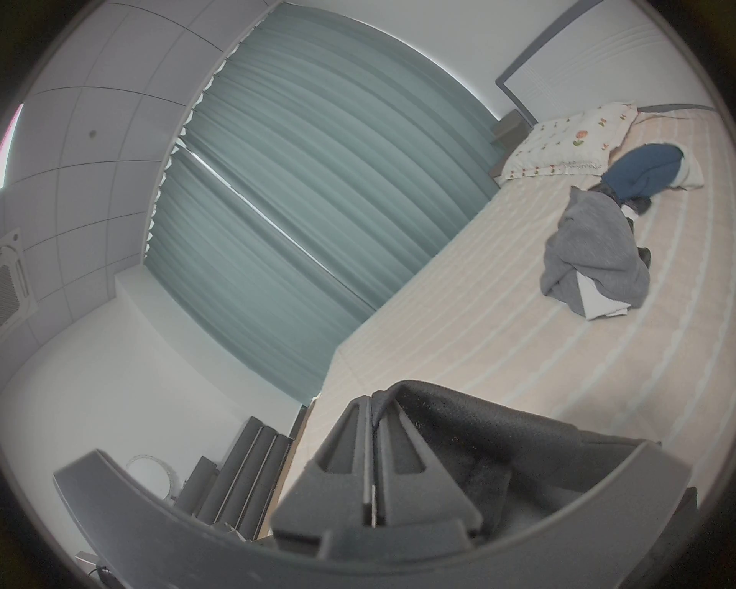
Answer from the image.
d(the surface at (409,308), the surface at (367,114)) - 51.1in
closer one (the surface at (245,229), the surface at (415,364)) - The surface at (415,364)
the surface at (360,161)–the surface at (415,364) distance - 50.6in
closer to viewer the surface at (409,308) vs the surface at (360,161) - The surface at (409,308)
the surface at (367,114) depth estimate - 41.4in
